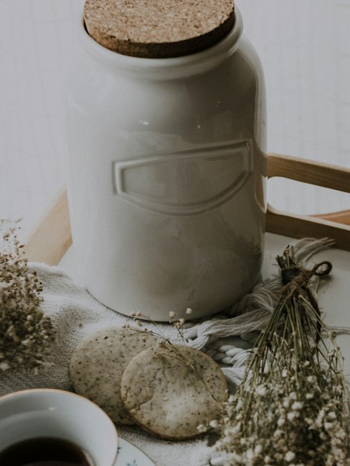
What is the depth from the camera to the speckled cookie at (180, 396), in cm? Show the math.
Edges: (120, 390), (227, 390)
Actual size across the line of sight ≈ 8.9 cm
Apparent size = 227 − 120 = 107 px
Focal length ≈ 1050 px
Distance = focal length × actual size ÷ apparent size = 1050 × 8.9 ÷ 107 = 87.3 cm
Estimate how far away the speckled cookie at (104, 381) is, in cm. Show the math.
Edges: (150, 331), (115, 424)
Actual size across the line of sight ≈ 8.4 cm
Apparent size = √((150 − 115)² + (424 − 331)²) = 99 px
Distance = focal length × actual size ÷ apparent size = 1050 × 8.4 ÷ 99 = 89.1 cm
